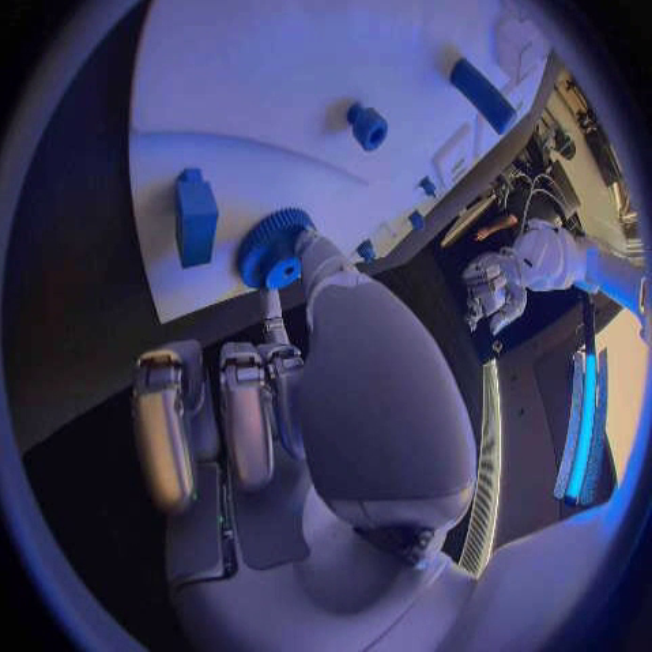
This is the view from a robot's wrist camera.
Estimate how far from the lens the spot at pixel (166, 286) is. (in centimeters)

8.5 centimeters

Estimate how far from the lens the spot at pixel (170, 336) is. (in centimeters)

13.3 centimeters

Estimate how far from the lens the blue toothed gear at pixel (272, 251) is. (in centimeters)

10.8 centimeters

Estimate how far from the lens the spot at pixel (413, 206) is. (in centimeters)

22.6 centimeters

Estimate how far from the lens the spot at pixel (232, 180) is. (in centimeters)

6.5 centimeters

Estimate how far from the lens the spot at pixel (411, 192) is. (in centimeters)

18.6 centimeters

